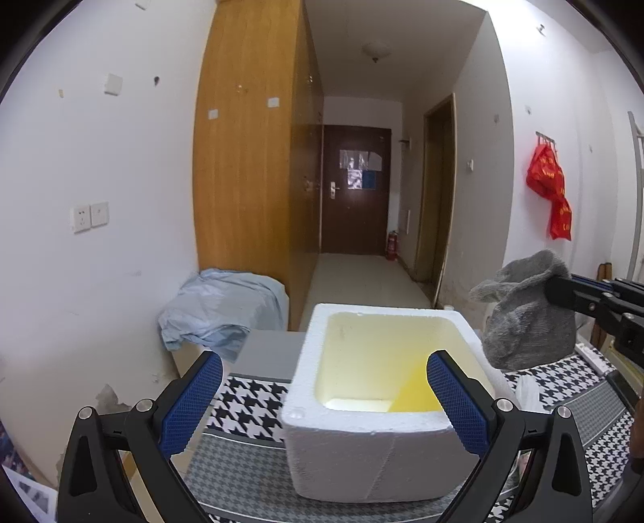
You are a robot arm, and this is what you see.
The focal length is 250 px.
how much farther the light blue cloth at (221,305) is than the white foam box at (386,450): 968 mm
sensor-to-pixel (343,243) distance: 3859 mm
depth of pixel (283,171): 1198 mm
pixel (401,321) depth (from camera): 272 mm
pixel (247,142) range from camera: 1142 mm
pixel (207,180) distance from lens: 1220 mm
